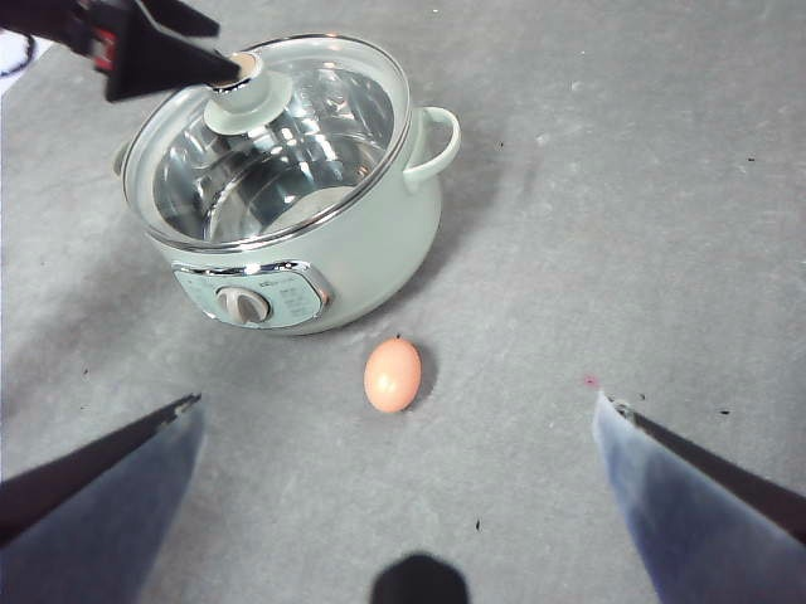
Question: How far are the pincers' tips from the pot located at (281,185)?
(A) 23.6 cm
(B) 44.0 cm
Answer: (B) 44.0 cm

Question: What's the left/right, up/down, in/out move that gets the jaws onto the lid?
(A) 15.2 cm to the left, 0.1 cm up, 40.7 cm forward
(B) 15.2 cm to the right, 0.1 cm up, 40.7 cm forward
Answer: (A) 15.2 cm to the left, 0.1 cm up, 40.7 cm forward

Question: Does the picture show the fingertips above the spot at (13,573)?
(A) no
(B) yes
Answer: (B) yes

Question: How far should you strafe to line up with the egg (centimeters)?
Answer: 1.4 cm to the left

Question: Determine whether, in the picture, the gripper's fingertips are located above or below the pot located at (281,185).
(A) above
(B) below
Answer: (B) below

